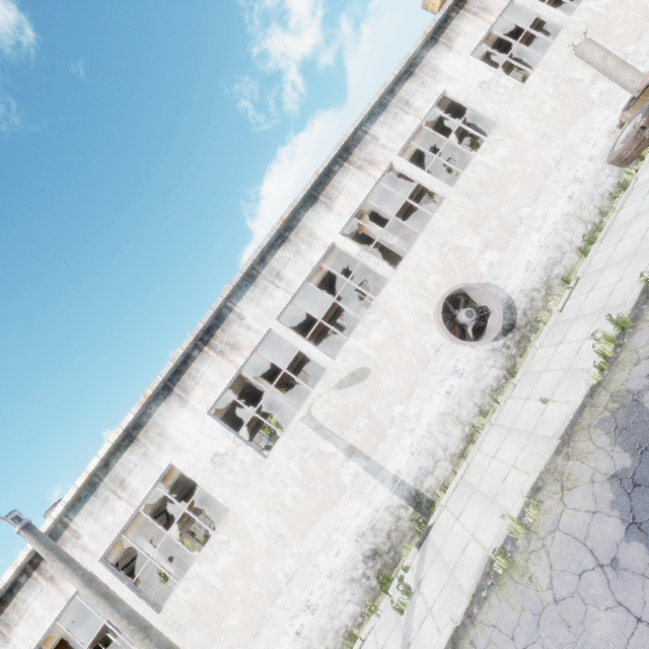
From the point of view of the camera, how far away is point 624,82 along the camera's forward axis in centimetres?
813

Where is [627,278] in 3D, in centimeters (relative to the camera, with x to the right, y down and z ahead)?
(828, -126, 888)

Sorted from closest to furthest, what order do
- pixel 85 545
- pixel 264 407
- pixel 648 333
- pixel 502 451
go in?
pixel 648 333 → pixel 502 451 → pixel 85 545 → pixel 264 407

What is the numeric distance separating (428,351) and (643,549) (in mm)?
7352

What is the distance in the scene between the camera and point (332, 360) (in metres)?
11.6

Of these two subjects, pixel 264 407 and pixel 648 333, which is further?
pixel 264 407

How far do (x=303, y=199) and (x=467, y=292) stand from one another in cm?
712

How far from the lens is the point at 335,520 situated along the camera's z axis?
35.1ft

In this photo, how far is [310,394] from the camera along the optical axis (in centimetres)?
1159

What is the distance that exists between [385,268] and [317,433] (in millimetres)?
6476

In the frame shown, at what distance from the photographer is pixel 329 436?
11.2 metres

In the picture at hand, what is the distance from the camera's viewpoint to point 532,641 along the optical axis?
526 centimetres

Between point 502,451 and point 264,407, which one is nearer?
point 502,451

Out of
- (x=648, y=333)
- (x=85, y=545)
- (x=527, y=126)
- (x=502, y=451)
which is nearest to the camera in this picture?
(x=648, y=333)

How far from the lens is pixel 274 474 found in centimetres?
1099

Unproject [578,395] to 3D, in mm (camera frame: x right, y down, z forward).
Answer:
(5932, 1670, 7578)

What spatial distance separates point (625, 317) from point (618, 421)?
114 inches

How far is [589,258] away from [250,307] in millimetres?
12156

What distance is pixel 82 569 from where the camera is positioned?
660cm

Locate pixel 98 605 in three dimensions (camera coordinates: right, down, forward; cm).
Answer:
(-441, 550, 634)

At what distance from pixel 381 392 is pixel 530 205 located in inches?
364

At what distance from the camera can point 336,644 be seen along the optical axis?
10070 mm

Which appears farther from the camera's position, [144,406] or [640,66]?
[640,66]
